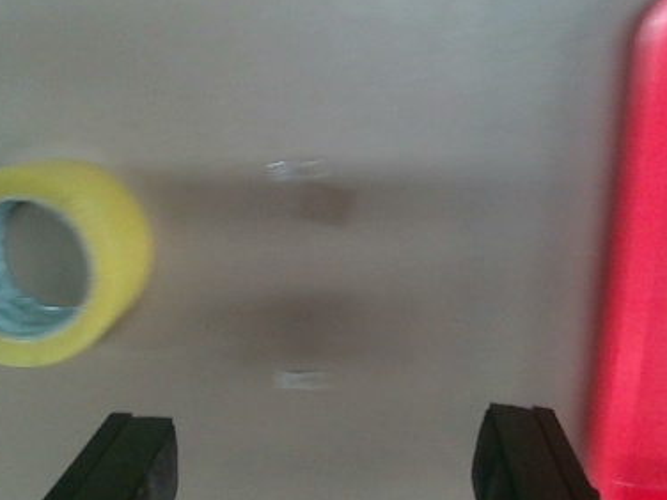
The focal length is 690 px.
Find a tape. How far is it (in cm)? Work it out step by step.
Location: (2, 323)
Endpoints: (36, 164), (36, 366)
Size in the image = 366 − 164 = 202 px
Real size ≈ 10.9 cm
Distance = focal length × real size ÷ size in the image = 690 × 10.9 ÷ 202 = 37.2 cm
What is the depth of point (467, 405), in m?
0.422
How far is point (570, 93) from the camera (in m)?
0.386
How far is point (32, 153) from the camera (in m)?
0.397
